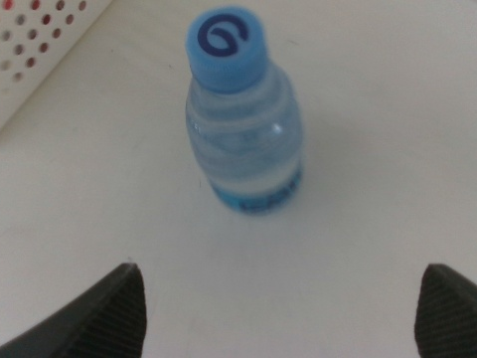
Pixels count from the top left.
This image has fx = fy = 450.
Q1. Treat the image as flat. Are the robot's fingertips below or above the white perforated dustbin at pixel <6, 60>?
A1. below

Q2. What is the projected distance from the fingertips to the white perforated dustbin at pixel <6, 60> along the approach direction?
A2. 9.1 inches

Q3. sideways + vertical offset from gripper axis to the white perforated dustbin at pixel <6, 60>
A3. 7.3 inches to the left; 1.5 inches up

